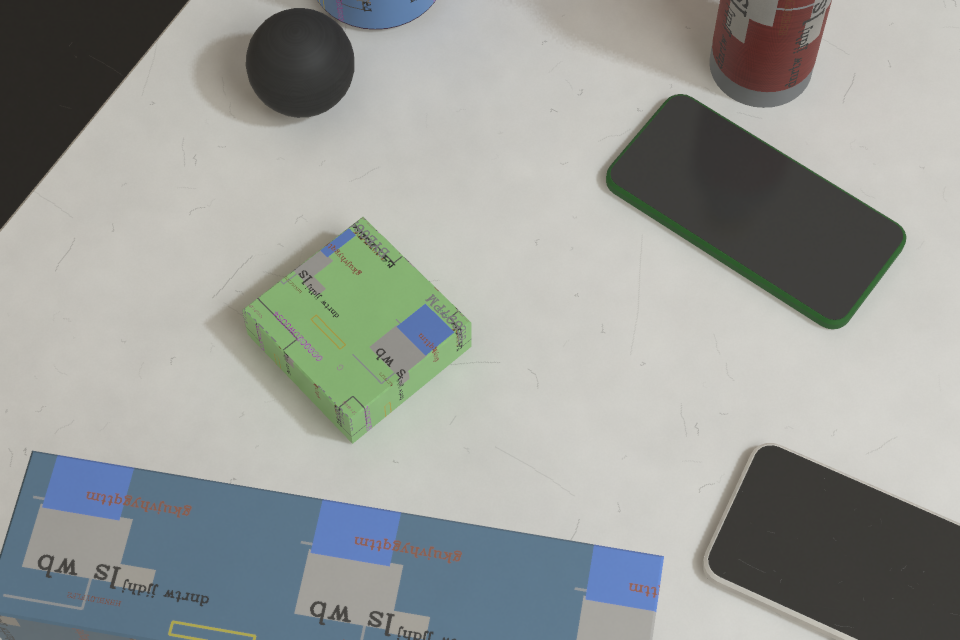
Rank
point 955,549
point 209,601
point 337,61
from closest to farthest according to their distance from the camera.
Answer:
point 209,601 → point 955,549 → point 337,61

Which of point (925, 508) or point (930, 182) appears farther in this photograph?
point (930, 182)

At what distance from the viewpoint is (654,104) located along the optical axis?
1.032m

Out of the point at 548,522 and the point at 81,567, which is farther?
the point at 548,522

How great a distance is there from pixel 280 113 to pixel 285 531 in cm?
46.0

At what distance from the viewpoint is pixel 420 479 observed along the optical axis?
0.935 m

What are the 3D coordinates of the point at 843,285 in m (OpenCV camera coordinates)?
(0.183, -0.017, 0.973)

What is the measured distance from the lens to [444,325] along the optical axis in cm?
94.1

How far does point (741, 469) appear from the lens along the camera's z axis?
3.074ft

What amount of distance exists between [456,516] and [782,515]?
0.155m

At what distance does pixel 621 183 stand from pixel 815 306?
0.390 ft

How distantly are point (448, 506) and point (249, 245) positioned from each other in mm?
177

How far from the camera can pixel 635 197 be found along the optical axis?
39.25 inches

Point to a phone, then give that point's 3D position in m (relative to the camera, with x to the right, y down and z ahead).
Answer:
[756,210], at (0.142, -0.056, 0.993)

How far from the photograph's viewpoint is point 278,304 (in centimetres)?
94.6

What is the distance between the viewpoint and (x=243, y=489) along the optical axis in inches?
23.47

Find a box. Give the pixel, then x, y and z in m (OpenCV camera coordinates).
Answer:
(358, 329), at (-0.059, 0.005, 0.940)

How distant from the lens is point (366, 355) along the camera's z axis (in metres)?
0.933

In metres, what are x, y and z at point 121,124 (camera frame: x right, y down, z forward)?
(-0.190, -0.104, 1.027)
